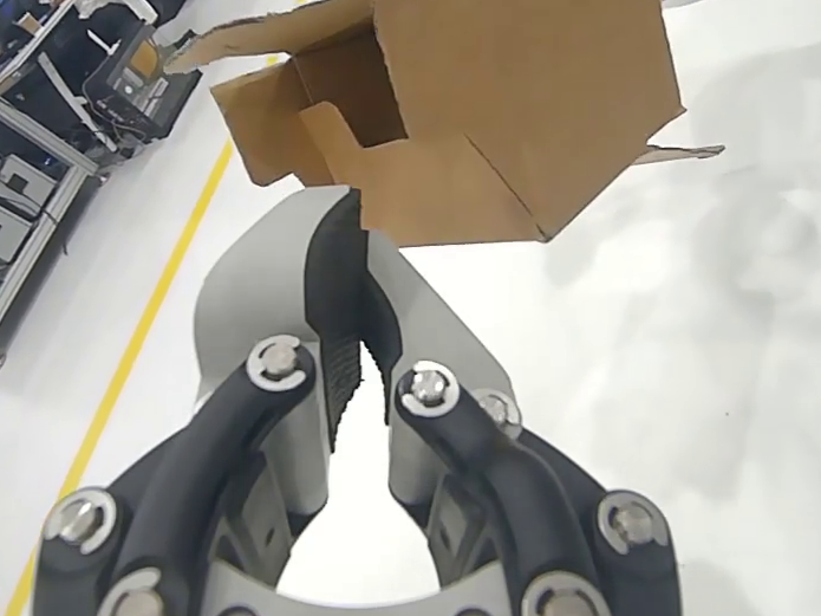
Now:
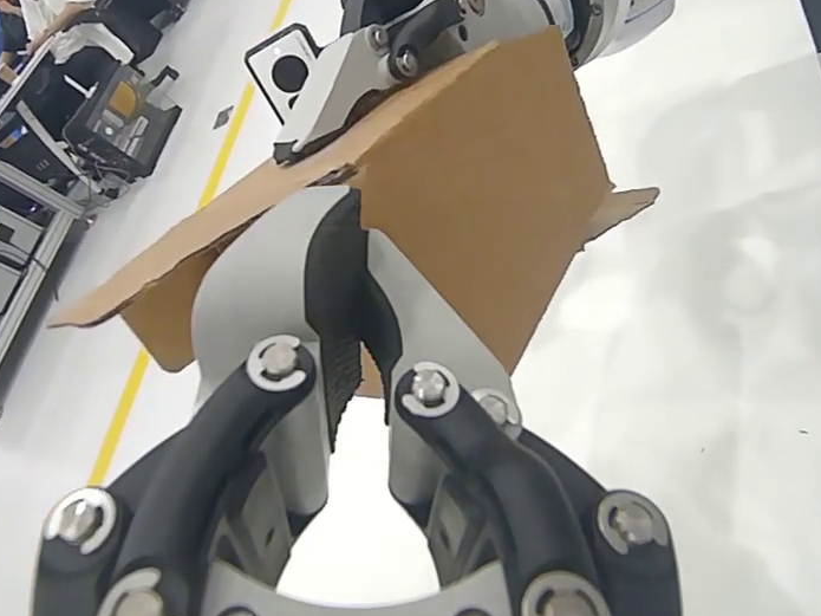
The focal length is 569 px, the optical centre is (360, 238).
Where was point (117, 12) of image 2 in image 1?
out of view
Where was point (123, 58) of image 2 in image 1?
[147, 18]
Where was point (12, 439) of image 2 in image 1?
[12, 386]
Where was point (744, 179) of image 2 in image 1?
[786, 159]
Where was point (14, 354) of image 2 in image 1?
[20, 303]
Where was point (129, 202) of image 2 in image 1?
[143, 163]
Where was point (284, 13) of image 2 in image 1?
out of view
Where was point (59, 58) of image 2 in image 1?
[83, 13]
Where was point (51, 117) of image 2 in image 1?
[71, 71]
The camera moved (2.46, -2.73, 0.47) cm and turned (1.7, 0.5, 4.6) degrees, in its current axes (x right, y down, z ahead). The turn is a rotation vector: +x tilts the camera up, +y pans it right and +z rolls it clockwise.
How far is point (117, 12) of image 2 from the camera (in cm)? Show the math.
Same point in image 1: out of view, so can't triangulate
Depth by eye ≈ 364.0 cm
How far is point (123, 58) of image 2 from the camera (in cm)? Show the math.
Same point in image 1: (147, 18)
Lens distortion: small
Without the rotation = (147, 18) rotated by (-1.7, -0.5, -4.6) degrees = (127, 54)
Shift in x = 127 - 123 = 4 px, too small to triangulate
Depth by eye ≈ 308.5 cm
